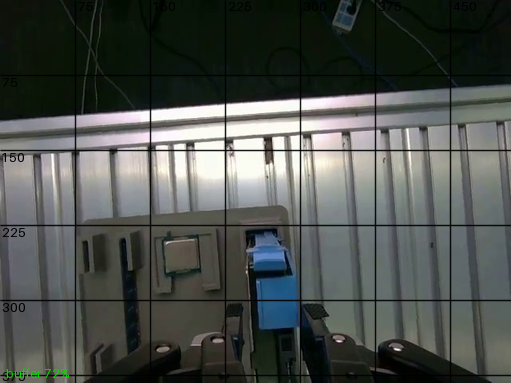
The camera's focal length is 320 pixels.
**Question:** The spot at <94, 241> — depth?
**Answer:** The distance from the camera to the spot at <94, 241> is 29.6 centimeters.

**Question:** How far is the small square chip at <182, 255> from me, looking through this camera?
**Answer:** From the lens, the small square chip at <182, 255> is about 30.5 centimeters away.

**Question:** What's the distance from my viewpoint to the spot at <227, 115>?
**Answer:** Relative to the camera, the spot at <227, 115> sits at a depth of 32.4 centimeters.

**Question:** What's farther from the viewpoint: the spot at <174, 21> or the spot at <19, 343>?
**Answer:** Checking the spot at <174, 21> against the spot at <19, 343>, the farther from the camera turns out to be the spot at <174, 21>.

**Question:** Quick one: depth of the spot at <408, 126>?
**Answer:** The estimated depth of the spot at <408, 126> from the camera is 32.3 centimeters.

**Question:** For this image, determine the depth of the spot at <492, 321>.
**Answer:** In camera coordinates, the spot at <492, 321> has a depth of 31.9 centimeters.

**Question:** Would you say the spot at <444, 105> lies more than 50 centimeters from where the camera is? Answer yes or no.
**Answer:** No.

